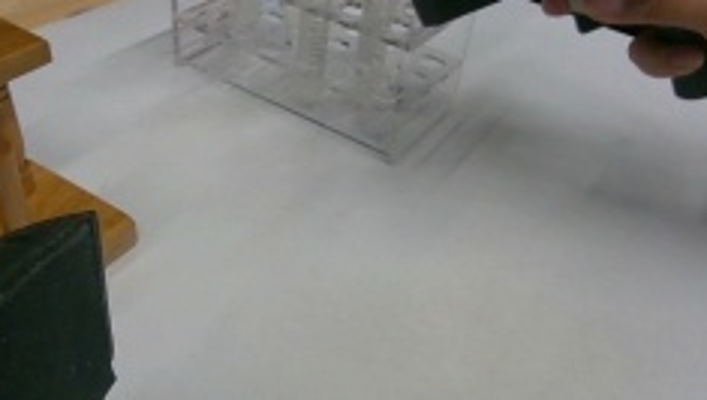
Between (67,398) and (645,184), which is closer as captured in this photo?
(67,398)

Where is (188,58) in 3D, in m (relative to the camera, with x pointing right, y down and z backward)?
(-0.102, -0.087, -0.404)

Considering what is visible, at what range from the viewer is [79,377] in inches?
3.15

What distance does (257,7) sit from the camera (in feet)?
1.182

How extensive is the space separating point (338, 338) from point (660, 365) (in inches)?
5.32

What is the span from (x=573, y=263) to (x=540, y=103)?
0.481 feet

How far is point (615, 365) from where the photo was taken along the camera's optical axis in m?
0.266

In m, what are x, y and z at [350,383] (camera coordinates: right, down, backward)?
(-0.001, 0.069, -0.244)

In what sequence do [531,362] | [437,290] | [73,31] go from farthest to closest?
[73,31], [437,290], [531,362]

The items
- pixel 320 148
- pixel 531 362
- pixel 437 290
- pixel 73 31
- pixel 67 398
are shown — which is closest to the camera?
pixel 67 398

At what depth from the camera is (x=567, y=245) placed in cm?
32.1

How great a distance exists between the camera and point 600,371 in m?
0.263

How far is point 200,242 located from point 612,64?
0.341 m

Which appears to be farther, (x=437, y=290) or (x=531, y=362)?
(x=437, y=290)

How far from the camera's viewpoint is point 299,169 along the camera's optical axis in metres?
0.339

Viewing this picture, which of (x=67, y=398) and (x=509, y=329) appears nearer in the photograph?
(x=67, y=398)

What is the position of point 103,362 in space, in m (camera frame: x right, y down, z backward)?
(-0.033, 0.021, -0.085)

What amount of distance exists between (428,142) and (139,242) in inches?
6.69

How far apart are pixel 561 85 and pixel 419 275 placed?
22.0 centimetres

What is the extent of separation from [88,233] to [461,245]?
0.803 ft

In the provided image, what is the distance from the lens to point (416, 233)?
1.029 ft

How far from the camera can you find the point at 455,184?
0.347 m

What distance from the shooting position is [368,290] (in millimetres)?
281
